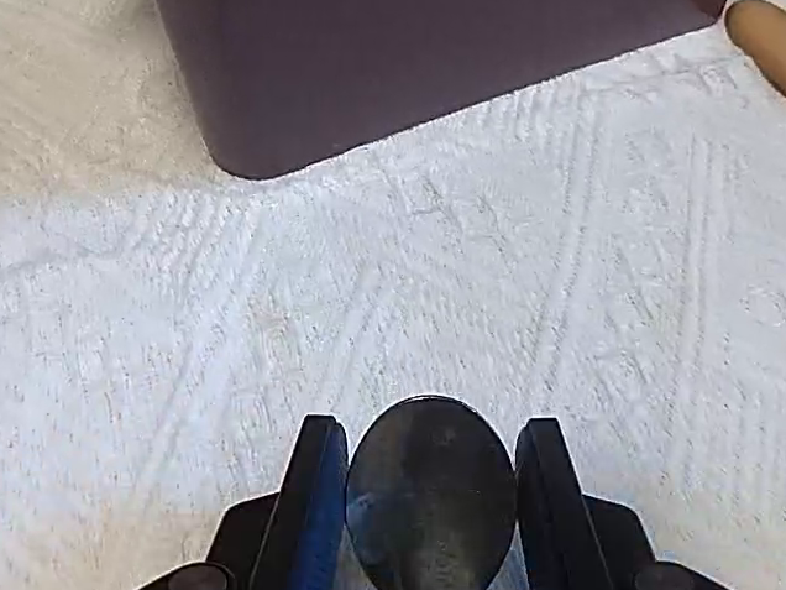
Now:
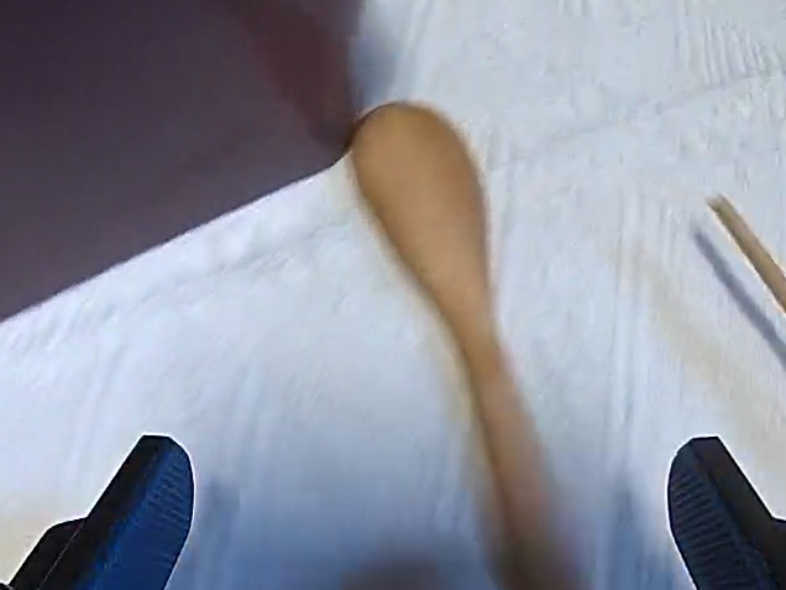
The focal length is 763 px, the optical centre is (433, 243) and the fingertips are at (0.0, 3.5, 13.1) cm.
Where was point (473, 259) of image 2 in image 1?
out of view
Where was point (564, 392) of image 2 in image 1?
out of view
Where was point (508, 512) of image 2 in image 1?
out of view
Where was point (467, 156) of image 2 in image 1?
out of view
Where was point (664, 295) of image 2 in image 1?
out of view
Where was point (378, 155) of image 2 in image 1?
[752, 23]
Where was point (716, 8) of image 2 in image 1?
out of view
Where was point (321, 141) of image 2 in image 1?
[705, 11]
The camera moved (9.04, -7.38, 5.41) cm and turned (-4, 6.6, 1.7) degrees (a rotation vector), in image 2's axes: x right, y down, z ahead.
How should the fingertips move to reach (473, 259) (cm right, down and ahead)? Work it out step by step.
Match in image 1: out of view, so can't triangulate
Depth ≈ 17.2 cm
Right of the camera = (x − centre x) × depth / focal length = (473 − 433) × 17.2 / 763 = 0.9 cm
Down from the camera = (y − centre y) × depth / focal length = (259 − 243) × 17.2 / 763 = 0.4 cm
From the fingertips = (right, down, depth) − fingertips = (0.9, 0.4, 17.2) − (0.0, 3.5, 13.1) = (0.9, -3.1, 4.1) cm
Between the fingers? no
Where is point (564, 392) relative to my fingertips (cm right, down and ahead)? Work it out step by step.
Match in image 1: out of view, so can't triangulate
Depth ≈ 16.5 cm
Right of the camera = (x − centre x) × depth / focal length = (564 − 433) × 16.5 / 763 = 2.8 cm
Down from the camera = (y − centre y) × depth / focal length = (392 − 243) × 16.5 / 763 = 3.2 cm
From the fingertips = (right, down, depth) − fingertips = (2.8, 3.2, 16.5) − (0.0, 3.5, 13.1) = (2.8, -0.3, 3.4) cm
Between the fingers? no
